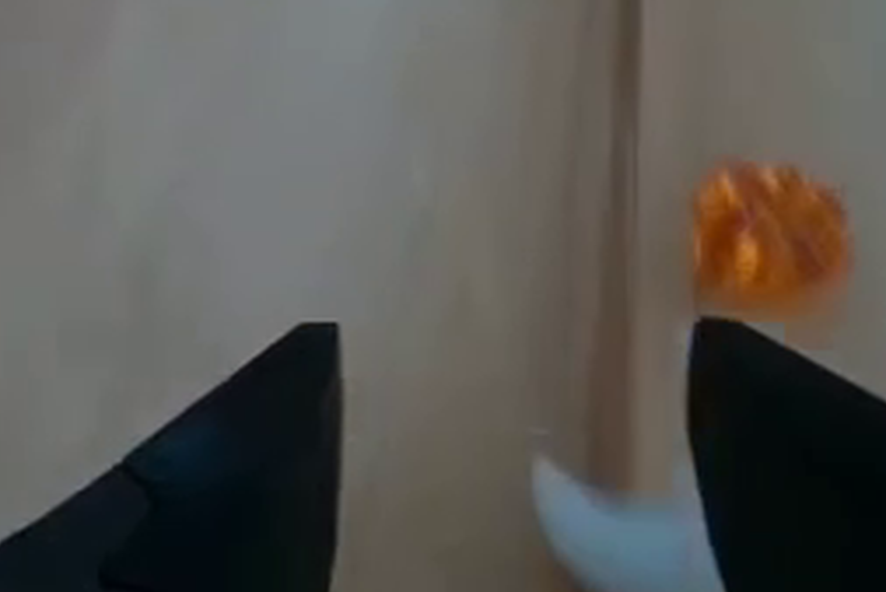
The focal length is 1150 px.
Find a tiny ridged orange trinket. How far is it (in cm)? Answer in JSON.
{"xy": [775, 225], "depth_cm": 17.1}
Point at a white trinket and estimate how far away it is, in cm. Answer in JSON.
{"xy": [621, 537], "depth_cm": 13.8}
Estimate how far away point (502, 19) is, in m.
0.206
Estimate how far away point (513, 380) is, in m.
0.159
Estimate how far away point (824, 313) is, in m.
0.171
